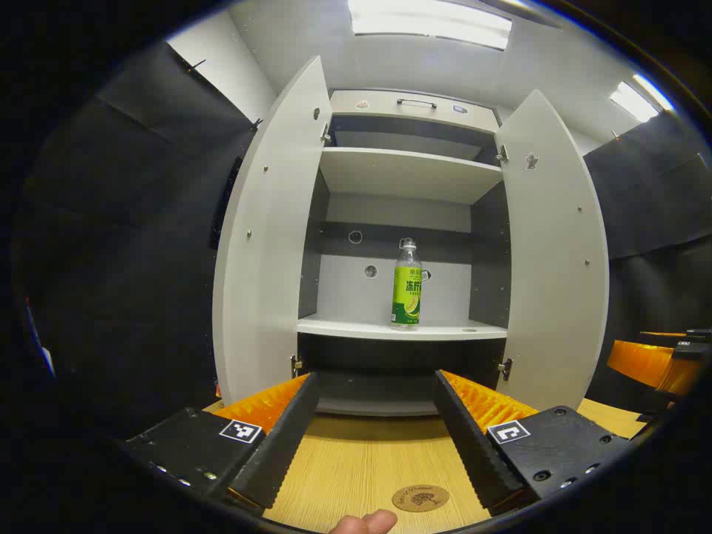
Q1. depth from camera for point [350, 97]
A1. I'd estimate 509 millimetres.

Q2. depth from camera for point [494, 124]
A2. I'd estimate 477 millimetres.

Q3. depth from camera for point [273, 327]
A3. I'd estimate 304 millimetres.

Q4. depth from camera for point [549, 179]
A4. I'd estimate 295 millimetres.

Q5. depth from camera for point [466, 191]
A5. I'd estimate 604 millimetres.

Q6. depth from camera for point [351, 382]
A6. I'd estimate 556 millimetres.

